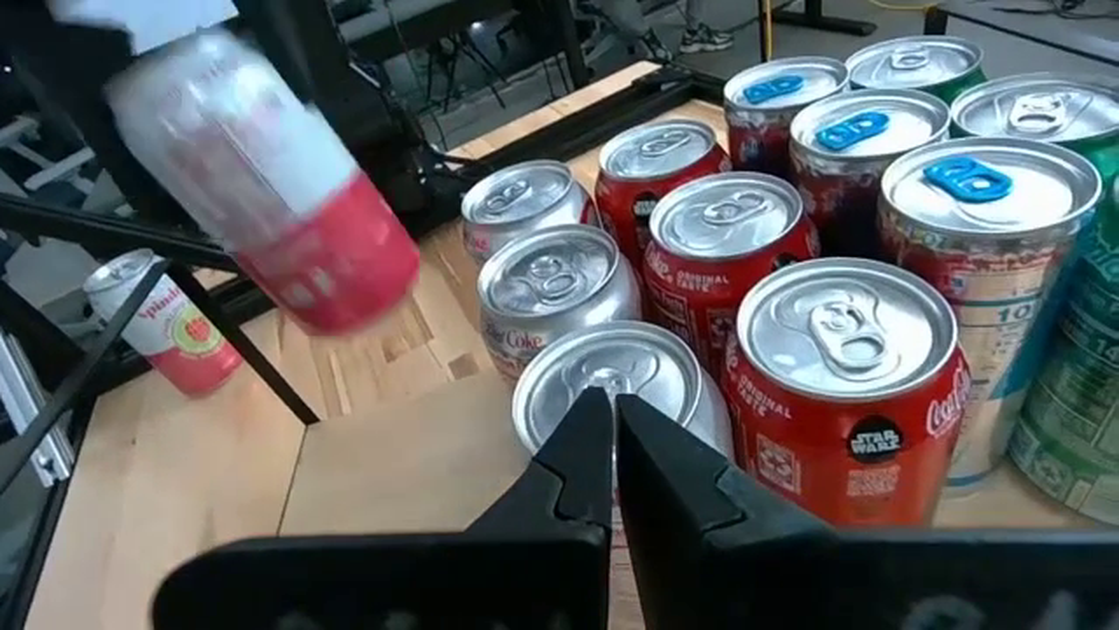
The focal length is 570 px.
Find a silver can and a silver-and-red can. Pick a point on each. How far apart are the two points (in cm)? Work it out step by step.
Silver can: at (556, 280), depth ≈ 20.5 cm
Silver-and-red can: at (172, 335), depth ≈ 46.1 cm
Gap in the image plane ≈ 32.4 cm
Depth gap = 46.1 - 20.5 = 25.6 cm
Distance = sqrt(gap in the image plane^2 + depth gap^2) = sqrt(32.4^2 + 25.6^2) = 41.3 cm
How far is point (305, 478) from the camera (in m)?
0.333
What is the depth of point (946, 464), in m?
0.157
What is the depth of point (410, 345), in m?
0.479
